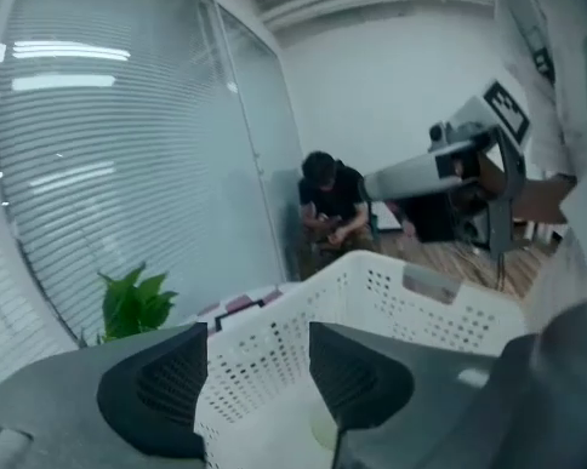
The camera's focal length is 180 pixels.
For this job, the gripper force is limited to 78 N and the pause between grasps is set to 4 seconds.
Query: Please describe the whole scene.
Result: Two dark gripper fingers extend over a white plastic basket with perforated sides, and a green leafy plant stands to the left. A robotic arm bearing a black-and-white square marker reaches in from the right. In the background, a person in dark clothing sits near a glass partition with horizontal blinds and a white wall.
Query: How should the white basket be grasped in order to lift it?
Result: Grip it firmly by its rim and keep it level while lifting.
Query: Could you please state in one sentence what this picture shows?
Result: The picture shows a gripper's view over a white perforated plastic basket in an indoor room, with a robotic arm and a seated person in the background.
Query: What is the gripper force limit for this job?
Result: 78 N
Query: Depth of the seated person located at 334,213 from the viewer?
Result: 1.37 m from the camera.
Query: I'd like to know the distance between the spot at 226,293 and the seated person located at 334,213.
Result: Looks like 0.95 m.
Query: Okay, the spot at 183,160 versus the spot at 326,132: which one's closer to the camera?
Result: The spot at 183,160 is closest.
